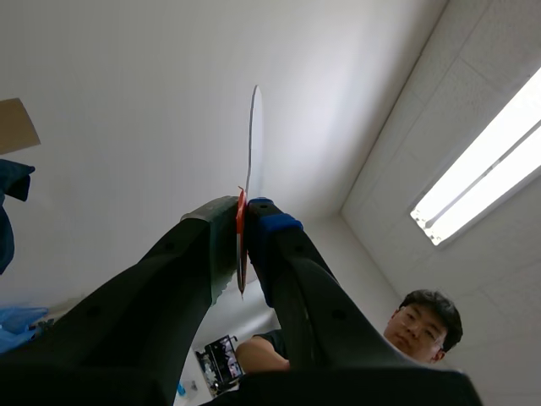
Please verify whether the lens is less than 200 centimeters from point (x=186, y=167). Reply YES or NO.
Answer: YES
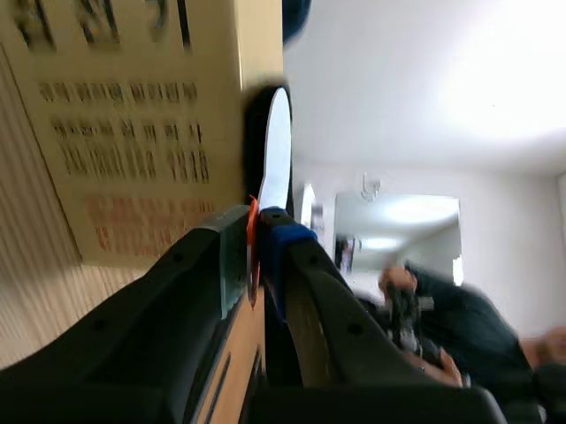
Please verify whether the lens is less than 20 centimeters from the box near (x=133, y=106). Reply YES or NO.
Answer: YES
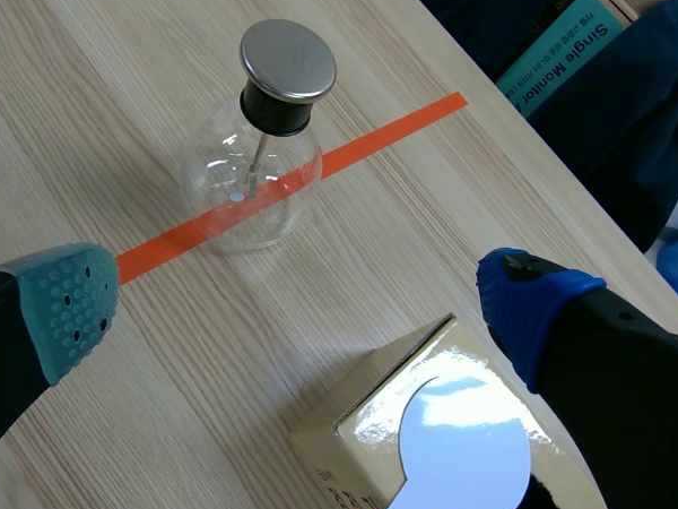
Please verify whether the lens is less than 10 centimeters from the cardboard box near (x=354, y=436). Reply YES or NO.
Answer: NO
